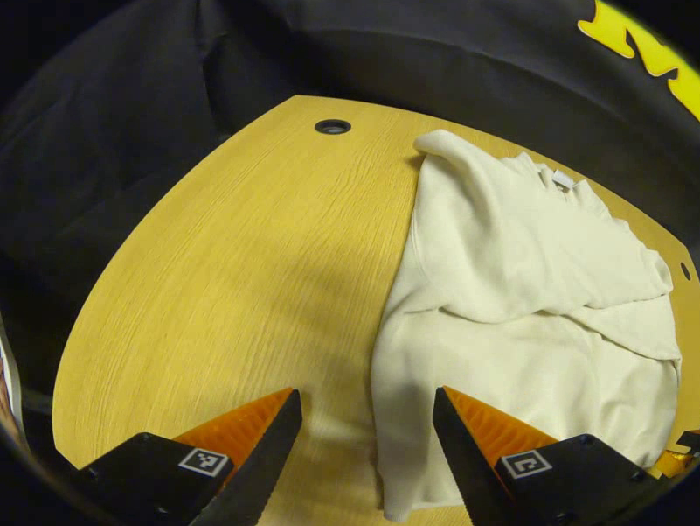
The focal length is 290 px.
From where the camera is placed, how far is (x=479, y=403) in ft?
0.355

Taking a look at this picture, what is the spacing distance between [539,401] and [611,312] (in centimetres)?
15.0

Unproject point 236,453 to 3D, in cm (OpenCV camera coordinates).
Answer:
(-4.3, 7.5, 7.2)

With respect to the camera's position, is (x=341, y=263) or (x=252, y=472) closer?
(x=252, y=472)

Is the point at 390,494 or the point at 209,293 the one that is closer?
the point at 390,494

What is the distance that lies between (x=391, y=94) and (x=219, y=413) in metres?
0.504

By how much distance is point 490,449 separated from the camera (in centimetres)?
6.9

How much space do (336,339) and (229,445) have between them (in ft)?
0.394

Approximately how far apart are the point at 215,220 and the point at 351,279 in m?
0.150

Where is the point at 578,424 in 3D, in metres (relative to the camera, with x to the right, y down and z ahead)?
(0.184, 0.146, 0.131)

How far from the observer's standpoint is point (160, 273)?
0.705 ft

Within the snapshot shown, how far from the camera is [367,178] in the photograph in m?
0.285

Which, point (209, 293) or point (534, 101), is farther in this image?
point (534, 101)

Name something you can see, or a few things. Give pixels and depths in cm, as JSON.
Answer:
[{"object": "table", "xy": [229, 294], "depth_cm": 20.6}, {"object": "sweatshirt", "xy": [525, 311], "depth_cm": 19.3}]

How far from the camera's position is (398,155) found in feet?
1.024

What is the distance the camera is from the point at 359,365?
17.9cm

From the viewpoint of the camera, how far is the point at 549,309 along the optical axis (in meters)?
0.193

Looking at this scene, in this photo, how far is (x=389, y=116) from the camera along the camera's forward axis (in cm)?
37.2
